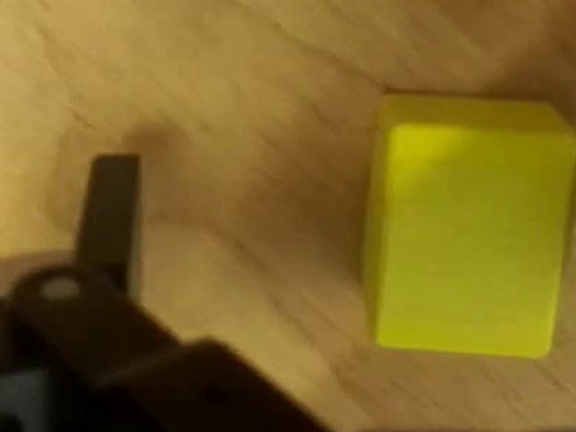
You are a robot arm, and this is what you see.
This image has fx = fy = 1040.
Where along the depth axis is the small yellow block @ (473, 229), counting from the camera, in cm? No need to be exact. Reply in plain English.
The range from the camera to the small yellow block @ (473, 229) is 16 cm.
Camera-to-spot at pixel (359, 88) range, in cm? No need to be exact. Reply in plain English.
The spot at pixel (359, 88) appears at a camera distance of 17 cm.
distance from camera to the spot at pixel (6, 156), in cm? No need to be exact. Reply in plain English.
The scene depth at the spot at pixel (6, 156) is 18 cm.
